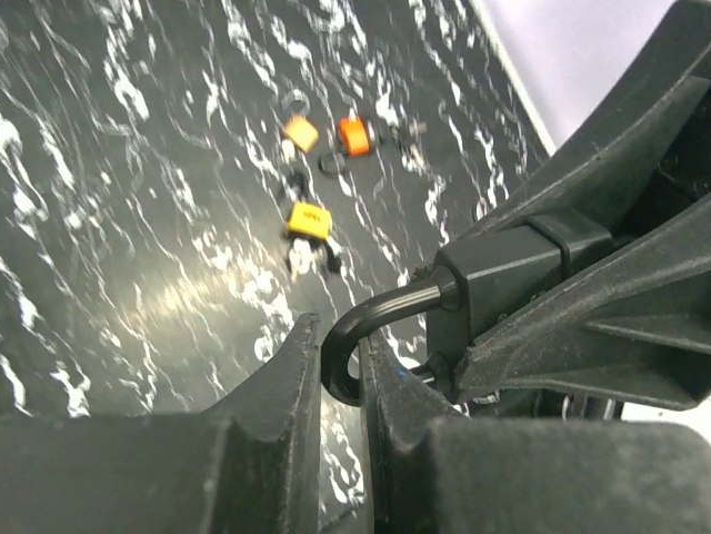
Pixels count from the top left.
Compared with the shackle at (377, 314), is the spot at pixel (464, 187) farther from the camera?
yep

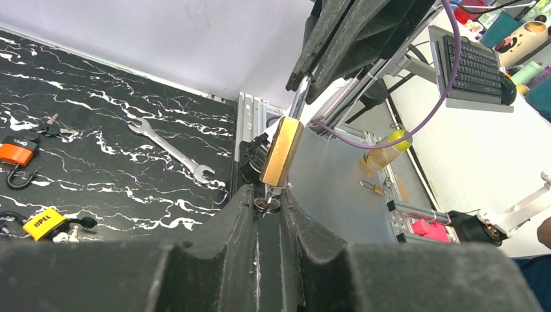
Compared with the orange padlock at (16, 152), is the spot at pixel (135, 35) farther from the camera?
yep

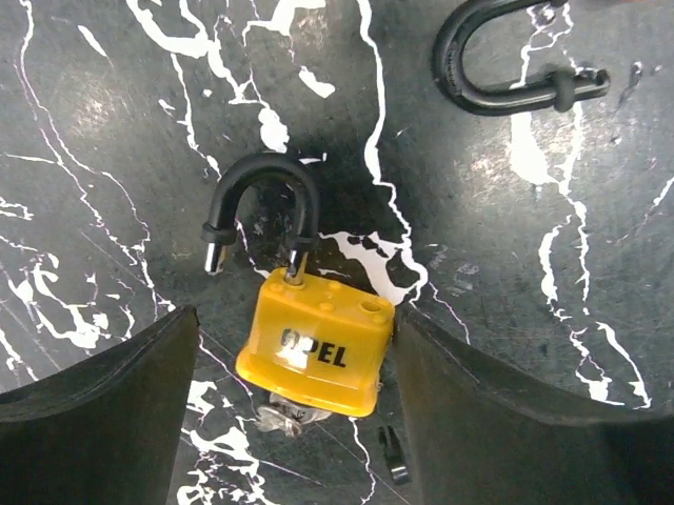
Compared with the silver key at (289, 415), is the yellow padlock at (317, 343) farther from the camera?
nope

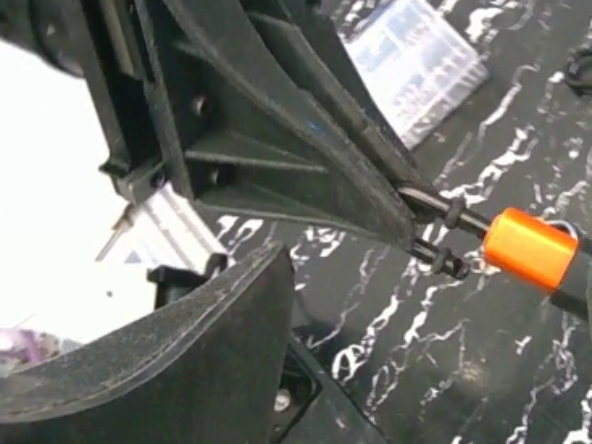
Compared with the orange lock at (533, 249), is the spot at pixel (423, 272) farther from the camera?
yep

